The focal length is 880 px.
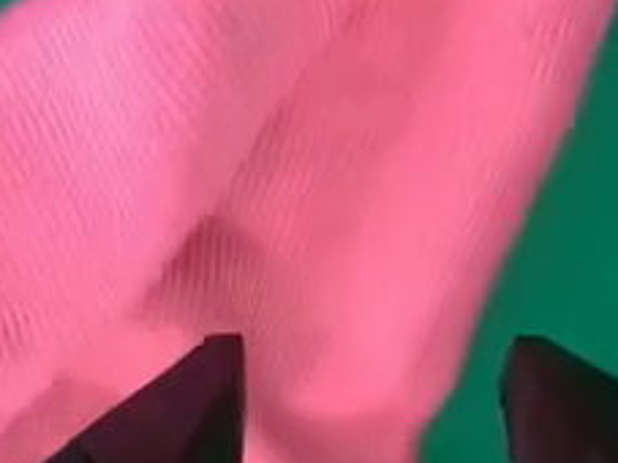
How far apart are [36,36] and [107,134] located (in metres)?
0.019

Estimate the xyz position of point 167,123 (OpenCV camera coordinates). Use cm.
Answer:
(-2.3, -1.7, 13.9)

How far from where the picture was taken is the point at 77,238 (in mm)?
145

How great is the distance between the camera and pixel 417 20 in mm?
147

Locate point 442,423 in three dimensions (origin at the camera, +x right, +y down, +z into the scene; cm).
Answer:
(3.0, 4.3, 20.0)

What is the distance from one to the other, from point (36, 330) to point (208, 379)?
66 mm

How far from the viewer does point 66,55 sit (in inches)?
5.37

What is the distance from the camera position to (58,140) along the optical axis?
140 millimetres

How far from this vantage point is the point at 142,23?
0.438 feet

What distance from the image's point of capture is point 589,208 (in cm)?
17.7

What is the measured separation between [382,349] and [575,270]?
4.4 centimetres

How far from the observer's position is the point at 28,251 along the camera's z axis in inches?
5.68

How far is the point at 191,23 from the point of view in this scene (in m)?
0.134

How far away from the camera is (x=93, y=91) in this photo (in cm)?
13.8

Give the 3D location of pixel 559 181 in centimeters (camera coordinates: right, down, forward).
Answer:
(4.9, -1.0, 17.5)
